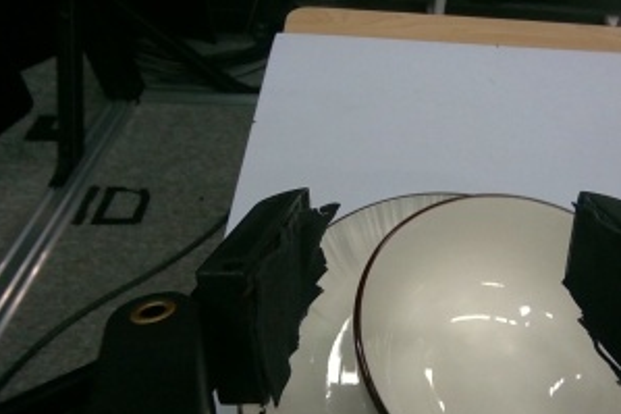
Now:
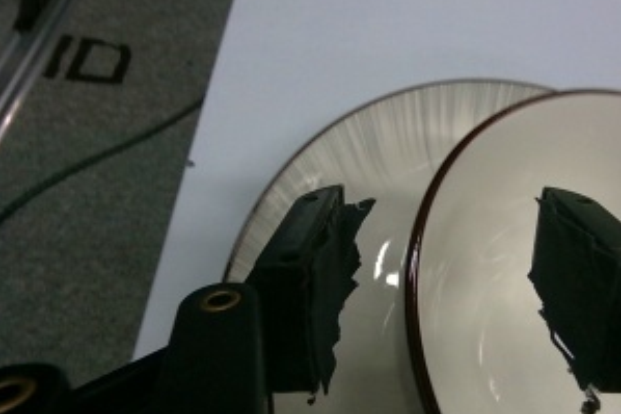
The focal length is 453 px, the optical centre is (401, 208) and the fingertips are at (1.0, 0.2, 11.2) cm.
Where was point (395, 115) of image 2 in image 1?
[360, 225]
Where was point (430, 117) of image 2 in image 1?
[386, 224]
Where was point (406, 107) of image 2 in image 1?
[367, 219]
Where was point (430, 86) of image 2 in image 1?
[383, 202]
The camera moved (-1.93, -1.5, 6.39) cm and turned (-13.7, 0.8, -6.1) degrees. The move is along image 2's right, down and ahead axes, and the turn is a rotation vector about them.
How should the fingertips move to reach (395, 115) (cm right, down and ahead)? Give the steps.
In image 1: (360, 225)
Lens distortion: small
Without the rotation = (360, 225) rotated by (13.7, -0.8, 6.1) degrees = (357, 111)
Parallax in x = 357 − 395 = -38 px
Pixels from centre = 357 − 401 = -44 px
Depth = (focal length × move right − pixels from centre × move ahead) ÷ parallax = (453 × (-1.93) − (-44) × 6.39) ÷ (-38) = (-874.29 − (-281.16)) ÷ (-38) = -593.13 ÷ (-38) = 15.6 cm
Right of the camera = (x − centre x) × depth ÷ focal length = (395 − 401) × 15.6 ÷ 453 = -0.2 cm
Down from the camera = (y − centre y) × depth ÷ focal length = (115 − 208) × 15.6 ÷ 453 = -3.2 cm
Offset = (right, down, depth) − fingertips = (-0.2, -3.2, 15.6) − (1.0, 0.2, 11.2) = (-1.2, -3.4, 4.4) cm
Between the fingers? no
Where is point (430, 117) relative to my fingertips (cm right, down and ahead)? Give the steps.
In image 1: (386, 224)
Lens distortion: small
Without the rotation = (386, 224) rotated by (13.7, -0.8, 6.1) degrees = (383, 112)
Parallax in x = 383 − 430 = -47 px
Pixels from centre = 383 − 401 = -18 px
Depth = (focal length × move right − pixels from centre × move ahead) ÷ parallax = (453 × (-1.93) − (-18) × 6.39) ÷ (-47) = (-874.29 − (-115.02)) ÷ (-47) = -759.27 ÷ (-47) = 16.2 cm
Right of the camera = (x − centre x) × depth ÷ focal length = (430 − 401) × 16.2 ÷ 453 = 1.0 cm
Down from the camera = (y − centre y) × depth ÷ focal length = (117 − 208) × 16.2 ÷ 453 = -3.3 cm
Offset = (right, down, depth) − fingertips = (1.0, -3.3, 16.2) − (1.0, 0.2, 11.2) = (0.0, -3.5, 5.0) cm
Between the fingers? no
